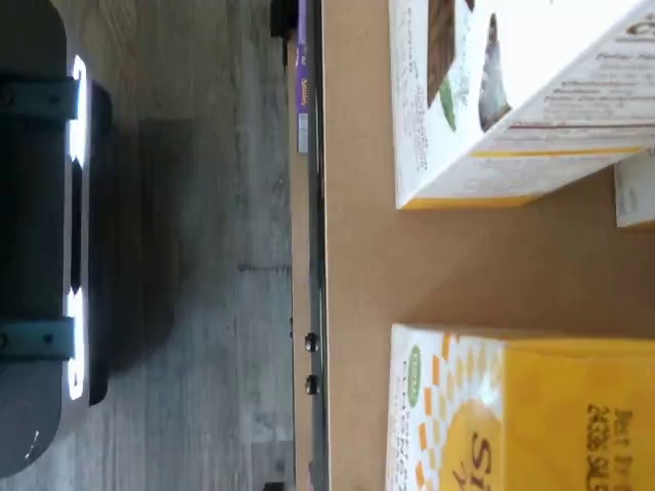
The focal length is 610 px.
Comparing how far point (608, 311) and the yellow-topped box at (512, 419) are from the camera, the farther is point (608, 311).
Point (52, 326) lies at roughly 59 cm from the camera.
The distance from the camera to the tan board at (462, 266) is 26 cm.
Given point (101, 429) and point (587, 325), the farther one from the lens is point (101, 429).
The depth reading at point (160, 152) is 98 cm.
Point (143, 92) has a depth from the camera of 98 cm.
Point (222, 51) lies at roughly 100 cm from the camera.
